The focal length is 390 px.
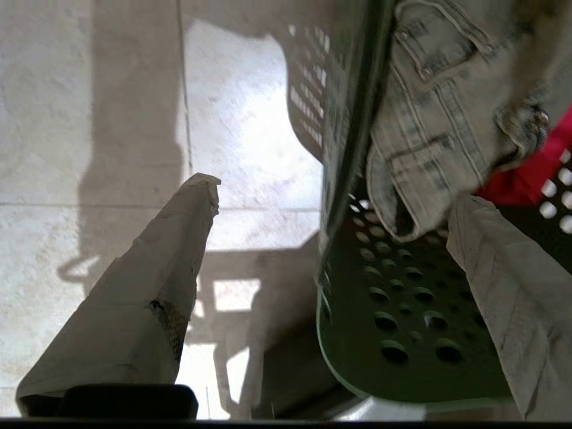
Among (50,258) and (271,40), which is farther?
(50,258)

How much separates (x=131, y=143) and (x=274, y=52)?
0.22 m

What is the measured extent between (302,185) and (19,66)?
376 millimetres

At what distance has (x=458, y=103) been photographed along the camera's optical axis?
23.4 centimetres

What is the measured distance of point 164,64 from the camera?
47.4cm

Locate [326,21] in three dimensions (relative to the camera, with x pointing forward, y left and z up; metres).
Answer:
(0.458, -0.047, 0.228)

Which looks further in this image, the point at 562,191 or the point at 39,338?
the point at 39,338

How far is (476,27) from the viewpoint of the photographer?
22.3 cm

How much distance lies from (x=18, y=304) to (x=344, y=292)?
561 millimetres

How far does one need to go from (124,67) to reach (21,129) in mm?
161

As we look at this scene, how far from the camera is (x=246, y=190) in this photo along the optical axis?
535mm

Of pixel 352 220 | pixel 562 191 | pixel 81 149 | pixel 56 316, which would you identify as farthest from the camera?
pixel 56 316

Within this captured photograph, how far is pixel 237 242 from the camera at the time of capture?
0.57 m

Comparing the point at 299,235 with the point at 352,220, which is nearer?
the point at 352,220

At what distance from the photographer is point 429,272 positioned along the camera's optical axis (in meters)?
0.35

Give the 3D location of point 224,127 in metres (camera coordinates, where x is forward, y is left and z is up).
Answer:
(0.502, 0.080, 0.112)

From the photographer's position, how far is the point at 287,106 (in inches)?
19.41

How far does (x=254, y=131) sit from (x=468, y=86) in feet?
1.03

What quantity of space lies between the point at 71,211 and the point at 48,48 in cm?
21.2

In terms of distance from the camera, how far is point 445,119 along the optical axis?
239 mm

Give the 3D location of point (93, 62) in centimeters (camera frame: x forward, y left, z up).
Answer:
(47.3, 23.3, 18.3)

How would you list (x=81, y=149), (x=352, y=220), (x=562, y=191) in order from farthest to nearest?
(x=81, y=149)
(x=352, y=220)
(x=562, y=191)

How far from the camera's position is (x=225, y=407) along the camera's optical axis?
0.70m
